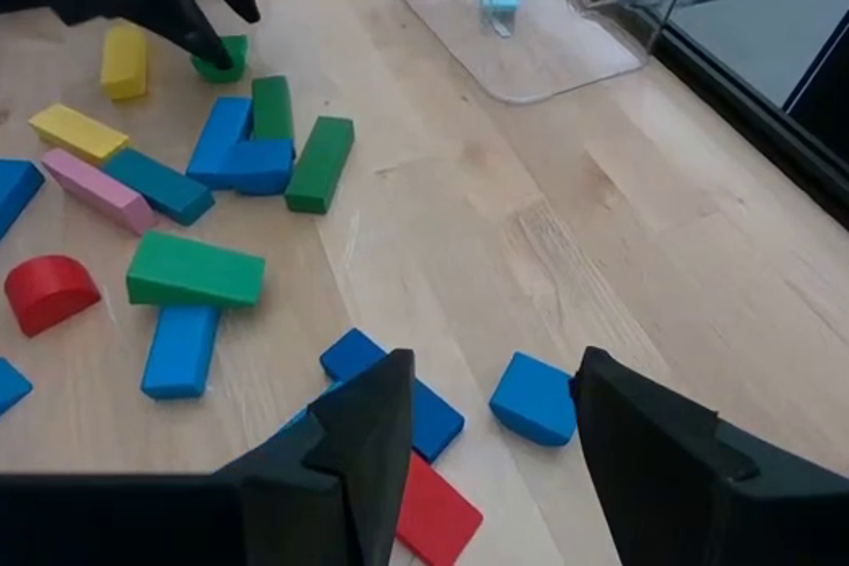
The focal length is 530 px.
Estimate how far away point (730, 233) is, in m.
0.318
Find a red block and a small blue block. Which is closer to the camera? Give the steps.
Red block: at (50, 288), depth ≈ 26.3 cm
Small blue block: at (532, 405), depth ≈ 23.2 cm
Depths: 23.2 < 26.3
Closer to the camera: small blue block
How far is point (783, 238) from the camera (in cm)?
31.7
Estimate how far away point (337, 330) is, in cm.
27.5
